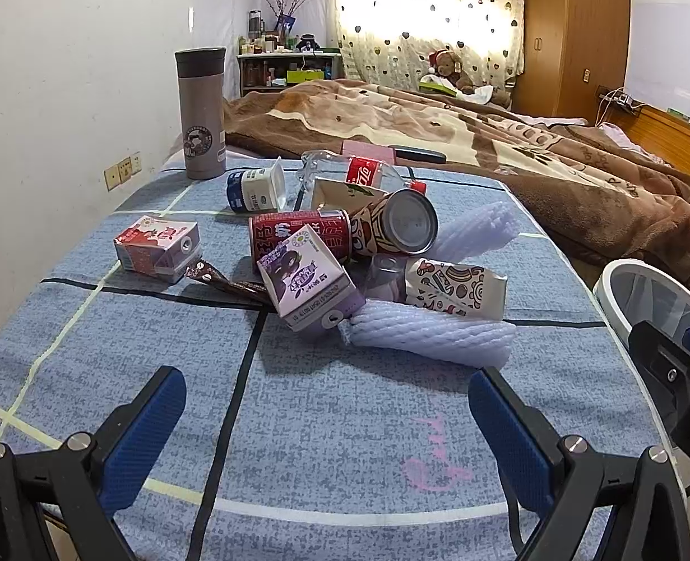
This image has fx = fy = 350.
What's the camera's distance to the purple milk carton at (310, 285)? (in inches) Don't use digits.

eight inches

What is the distance between the grey thermos flask at (201, 114) and the purple milk carton at (310, 285), measured point to point? (in inches) Don't use digits.

fourteen inches

Please identify which of the patterned paper cup at (456, 288) and the blue checked cloth-covered counter at (386, 422) is nearest the camera.

the blue checked cloth-covered counter

Which lies at a shorter distance from the camera: the spot at pixel (306, 239) or the spot at pixel (366, 523)?

the spot at pixel (366, 523)

How far is the pink carton at (157, 248) from me, looking through this camera? (in inches) Don't use digits.

ten inches

